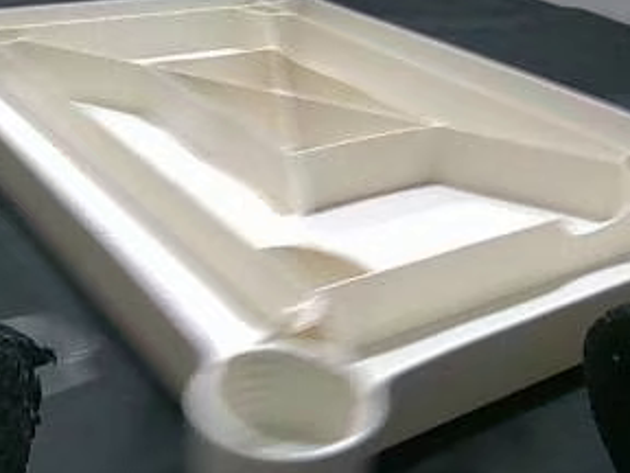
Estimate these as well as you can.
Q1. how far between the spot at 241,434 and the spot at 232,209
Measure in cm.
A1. 20.5 centimetres

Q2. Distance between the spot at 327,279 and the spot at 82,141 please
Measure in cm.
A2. 19.1 centimetres

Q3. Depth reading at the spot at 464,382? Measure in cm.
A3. 32.3 centimetres

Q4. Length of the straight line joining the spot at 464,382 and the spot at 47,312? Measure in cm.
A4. 18.0 centimetres

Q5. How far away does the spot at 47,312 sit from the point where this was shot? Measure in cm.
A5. 37.9 centimetres

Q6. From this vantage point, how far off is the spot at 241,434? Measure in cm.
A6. 26.5 centimetres

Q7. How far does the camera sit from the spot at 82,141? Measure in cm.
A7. 46.7 centimetres

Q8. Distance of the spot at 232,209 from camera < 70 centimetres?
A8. yes

